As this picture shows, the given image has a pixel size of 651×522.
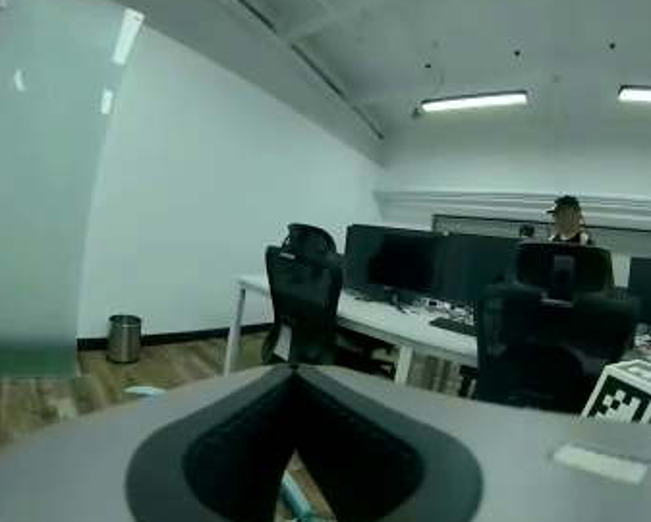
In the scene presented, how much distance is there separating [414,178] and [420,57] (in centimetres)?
201.4

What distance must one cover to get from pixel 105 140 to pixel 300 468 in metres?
2.314

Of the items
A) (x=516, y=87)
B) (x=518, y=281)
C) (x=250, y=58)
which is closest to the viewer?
(x=518, y=281)

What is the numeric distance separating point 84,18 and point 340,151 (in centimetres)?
341.3

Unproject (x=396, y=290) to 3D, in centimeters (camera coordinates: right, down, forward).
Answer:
(41.3, 17.6, 168.2)

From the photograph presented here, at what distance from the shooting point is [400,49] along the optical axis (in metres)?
2.981

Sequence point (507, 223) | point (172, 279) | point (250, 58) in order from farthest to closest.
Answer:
point (507, 223) → point (250, 58) → point (172, 279)

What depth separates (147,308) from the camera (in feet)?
6.659

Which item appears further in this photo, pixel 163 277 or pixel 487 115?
pixel 487 115

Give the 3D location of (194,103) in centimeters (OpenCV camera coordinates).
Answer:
(-111.1, -133.8, 208.8)

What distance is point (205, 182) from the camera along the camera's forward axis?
7.610 feet

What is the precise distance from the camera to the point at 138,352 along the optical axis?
182.2 cm

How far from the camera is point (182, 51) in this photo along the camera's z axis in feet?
6.230

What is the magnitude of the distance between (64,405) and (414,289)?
1963 mm

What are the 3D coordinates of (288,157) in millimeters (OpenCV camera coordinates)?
(-407, -1175, 3133)

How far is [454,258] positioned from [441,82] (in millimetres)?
3196

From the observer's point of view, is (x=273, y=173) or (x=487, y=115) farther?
(x=487, y=115)

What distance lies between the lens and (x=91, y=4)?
3.544 feet

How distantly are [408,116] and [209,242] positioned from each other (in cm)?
392.1

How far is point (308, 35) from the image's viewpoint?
297.2cm

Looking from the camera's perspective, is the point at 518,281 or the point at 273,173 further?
the point at 273,173

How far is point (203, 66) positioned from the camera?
82.55 inches

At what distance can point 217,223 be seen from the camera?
2.477 meters
